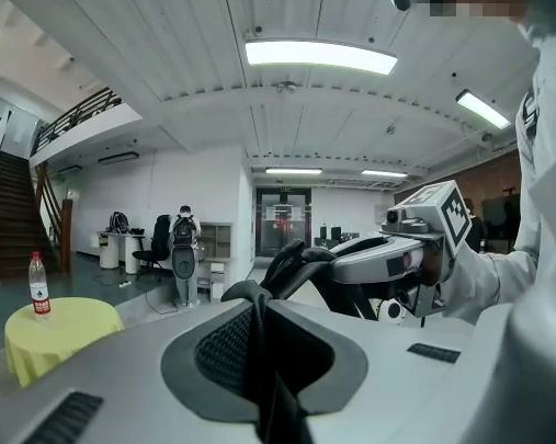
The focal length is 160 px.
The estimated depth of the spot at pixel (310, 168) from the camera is 330.3 centimetres.
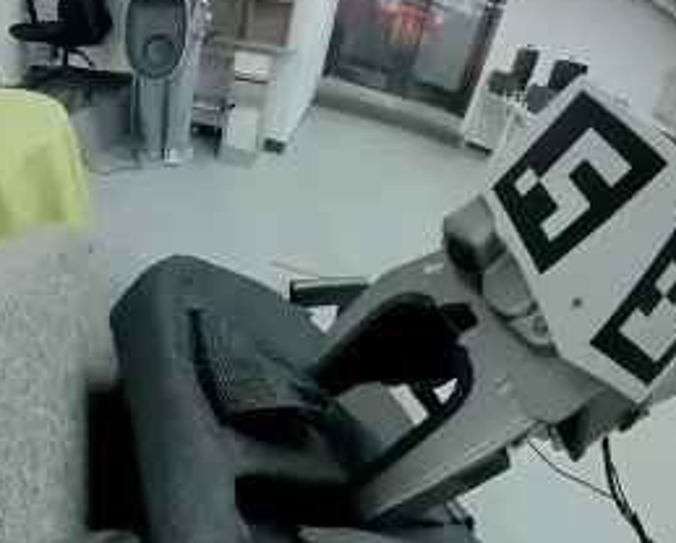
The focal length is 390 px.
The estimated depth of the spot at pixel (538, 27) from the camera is 419.1 centimetres.
